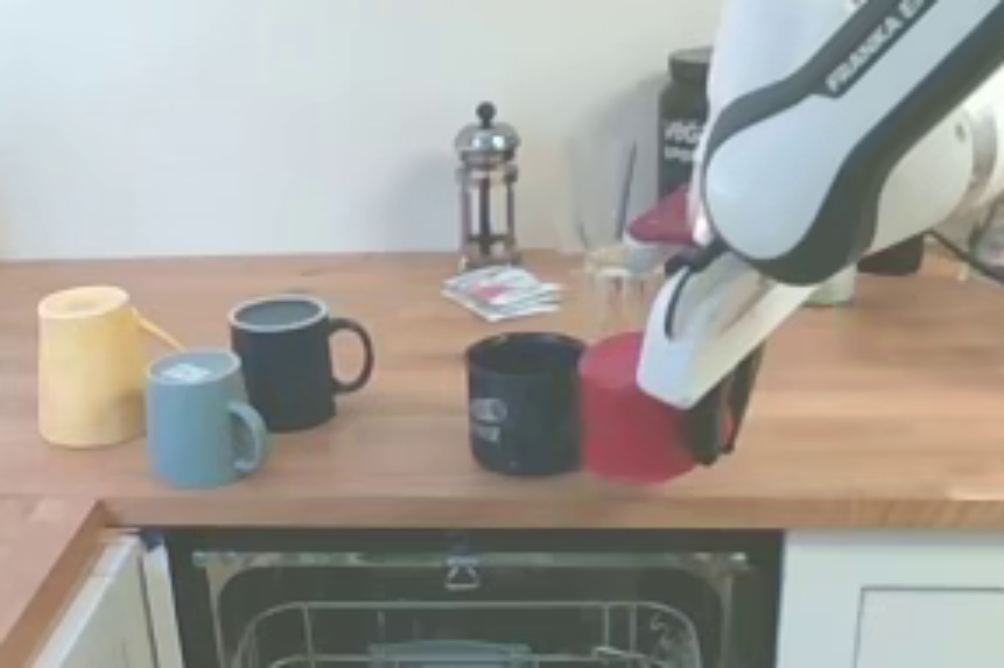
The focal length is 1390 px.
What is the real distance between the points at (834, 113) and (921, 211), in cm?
8.9
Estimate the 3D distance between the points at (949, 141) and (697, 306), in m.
0.167
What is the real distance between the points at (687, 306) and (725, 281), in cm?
3.0
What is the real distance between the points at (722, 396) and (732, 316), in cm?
8.1
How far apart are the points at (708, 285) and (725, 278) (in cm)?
1.4
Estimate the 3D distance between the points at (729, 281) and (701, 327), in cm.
3.5
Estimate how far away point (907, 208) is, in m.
0.683
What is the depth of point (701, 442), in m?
0.949
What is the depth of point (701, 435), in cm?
94.4
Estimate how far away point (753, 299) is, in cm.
85.9
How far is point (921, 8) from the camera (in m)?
0.597
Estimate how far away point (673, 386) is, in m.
0.831
